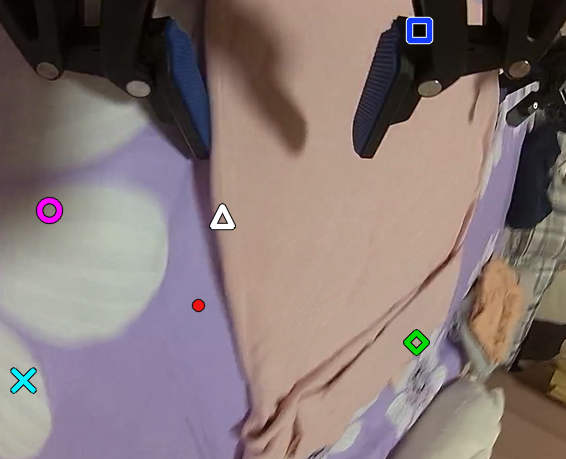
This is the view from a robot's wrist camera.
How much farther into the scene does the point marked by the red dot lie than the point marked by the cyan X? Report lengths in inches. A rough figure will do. 2 inches
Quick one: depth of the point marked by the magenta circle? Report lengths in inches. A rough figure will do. 3 inches
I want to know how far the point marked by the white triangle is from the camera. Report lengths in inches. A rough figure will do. 5 inches
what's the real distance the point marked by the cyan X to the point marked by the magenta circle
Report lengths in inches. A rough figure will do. 3 inches
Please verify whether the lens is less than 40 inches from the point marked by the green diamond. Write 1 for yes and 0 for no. 1
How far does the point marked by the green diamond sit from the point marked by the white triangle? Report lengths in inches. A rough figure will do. 16 inches
